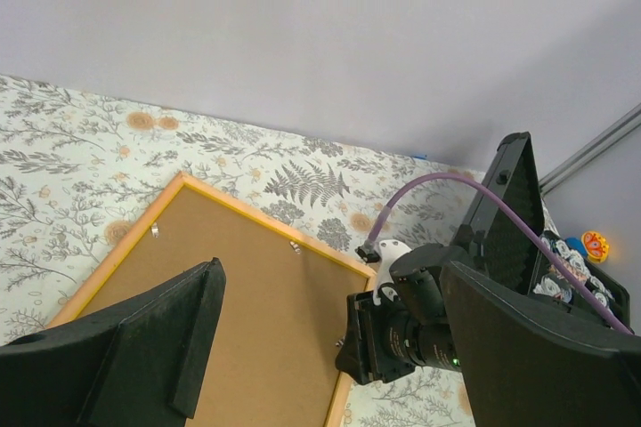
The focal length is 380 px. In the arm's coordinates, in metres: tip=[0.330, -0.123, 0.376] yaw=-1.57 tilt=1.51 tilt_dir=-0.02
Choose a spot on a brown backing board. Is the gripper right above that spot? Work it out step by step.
Brown backing board: at (273, 384)
Spot straight below the gripper: (211, 412)
Error right in the picture ≈ 0.066 m
Error up in the picture ≈ 0.035 m
Picture right, in the arm's axes = (cos(yaw), sin(yaw)) = (cos(-1.57), sin(-1.57)) = (0.001, -1.000)
Picture up, in the arm's axes = (-sin(yaw), cos(yaw)) = (1.000, 0.001)
Move = error right × picture right + error up × picture up = 0.066 × (0.001, -1.000) + 0.035 × (1.000, 0.001) = (0.035, -0.066) m
Goal = tip + move = (0.330, -0.123) + (0.035, -0.066) = (0.365, -0.189) m
Length of the move = √(0.035² + (-0.066)²) = 0.075 m
Lined up (within 0.02 m)? 0.075 ≥ 0.02, so no
